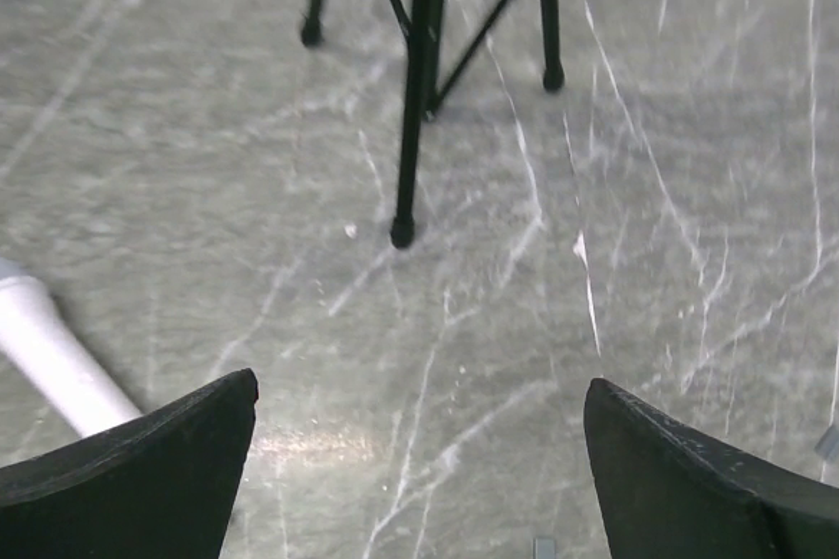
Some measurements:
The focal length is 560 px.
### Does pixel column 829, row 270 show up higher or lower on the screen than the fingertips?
Higher.

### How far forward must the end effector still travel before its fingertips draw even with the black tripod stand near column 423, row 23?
0.223 metres.

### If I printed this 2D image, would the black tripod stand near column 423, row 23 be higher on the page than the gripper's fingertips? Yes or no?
Yes.

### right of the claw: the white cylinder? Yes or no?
No.

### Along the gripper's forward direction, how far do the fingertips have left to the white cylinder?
0.132 metres.

